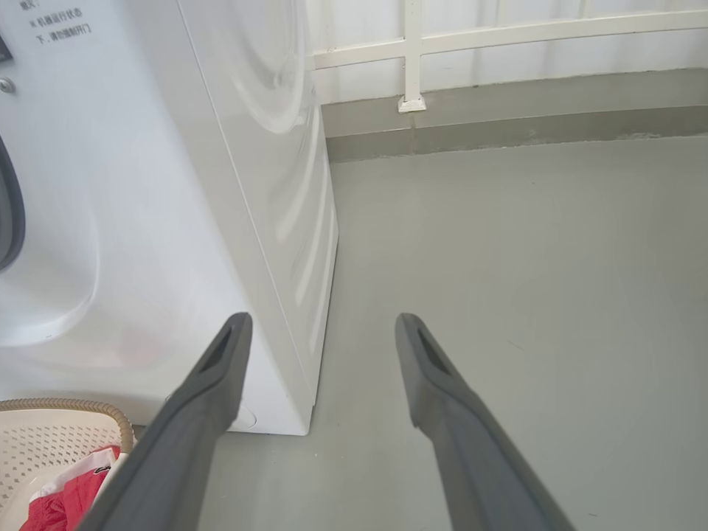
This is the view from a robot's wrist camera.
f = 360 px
<question>Estimate how far from the lens the surface at (217,371) is. In mm, please. Number only.</question>
<answer>72</answer>
<question>From the surface at (217,371), how far is the surface at (422,244)? In mm, please. Number only.</question>
<answer>630</answer>
<question>Distance between the surface at (170,190) and the surface at (678,499) please
In mm, please. Number only.</question>
<answer>529</answer>
<question>How far away from the viewer does the surface at (422,244) sit? In mm, please. Number only.</question>
<answer>680</answer>
<question>If you stretched a string from the surface at (513,134) straight to the surface at (667,159), how long would it be? In mm, please. Number only.</question>
<answer>297</answer>
